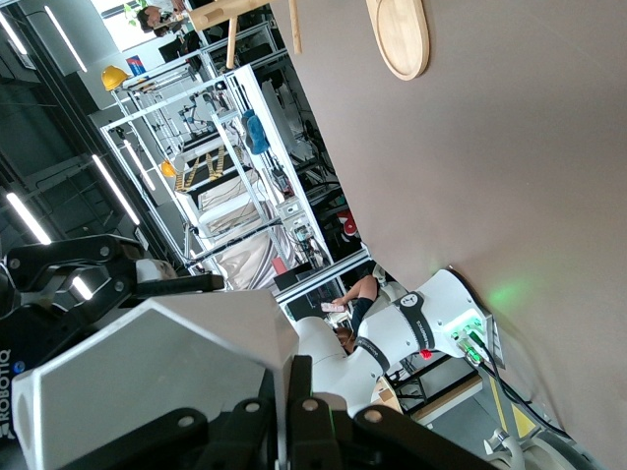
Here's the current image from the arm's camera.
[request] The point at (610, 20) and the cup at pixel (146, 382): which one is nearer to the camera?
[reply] cup at pixel (146, 382)
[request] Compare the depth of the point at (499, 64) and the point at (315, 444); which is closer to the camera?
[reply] point at (315, 444)
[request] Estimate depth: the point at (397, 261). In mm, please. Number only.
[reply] 1233
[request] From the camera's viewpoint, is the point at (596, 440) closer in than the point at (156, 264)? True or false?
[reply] False
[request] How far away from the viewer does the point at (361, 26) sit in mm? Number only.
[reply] 712
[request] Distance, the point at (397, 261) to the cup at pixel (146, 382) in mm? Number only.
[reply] 1127
